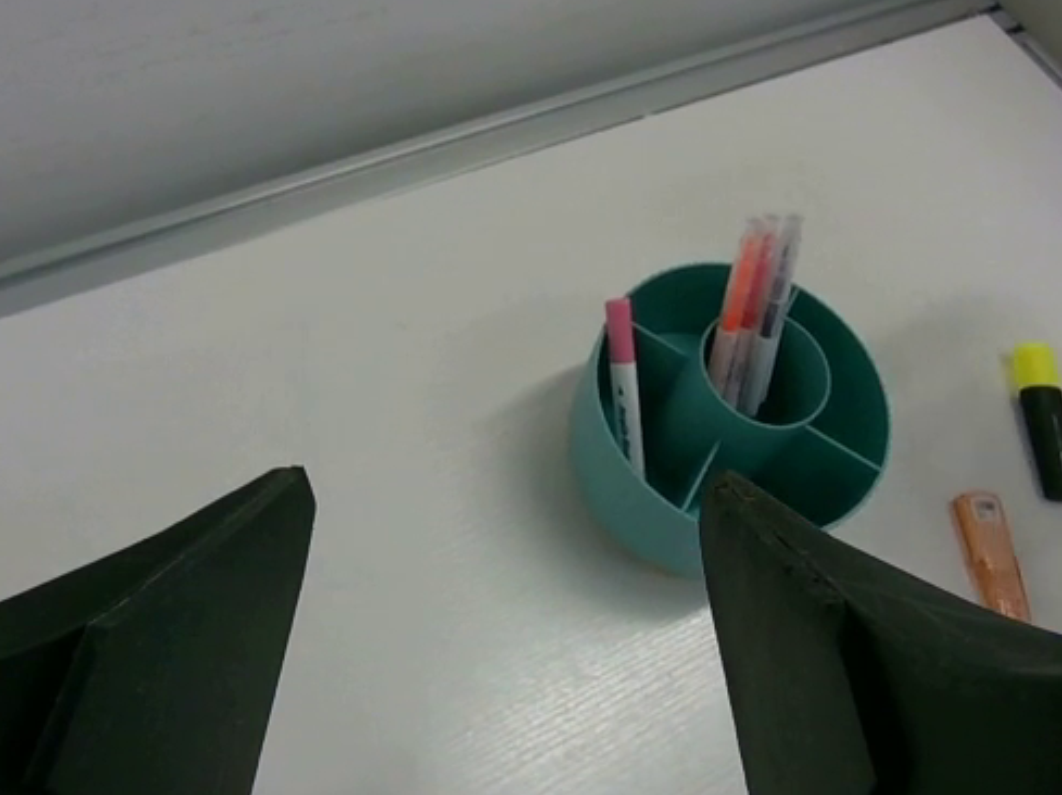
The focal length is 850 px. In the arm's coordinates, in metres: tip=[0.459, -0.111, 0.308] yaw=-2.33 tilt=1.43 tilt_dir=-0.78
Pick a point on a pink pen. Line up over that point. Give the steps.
Pink pen: pixel (620, 368)
Where the gripper would land: (436, 754)
Error right in the image ≈ 0.074 m
Error up in the image ≈ 0.157 m
Image right, in the arm's axes = (cos(yaw), sin(yaw)) = (cos(-2.33), sin(-2.33)) = (-0.688, -0.725)
Image up, in the arm's axes = (-sin(yaw), cos(yaw)) = (0.725, -0.688)
Move = error right × image right + error up × image up = 0.074 × (-0.688, -0.725) + 0.157 × (0.725, -0.688) = (0.063, -0.162) m
New position = tip + move = (0.459, -0.111) + (0.063, -0.162) = (0.522, -0.273) m
Length of the move = √(0.063² + (-0.162)²) = 0.174 m
Lined up before the move (within 0.02 m)? 0.174 ≥ 0.02, so no
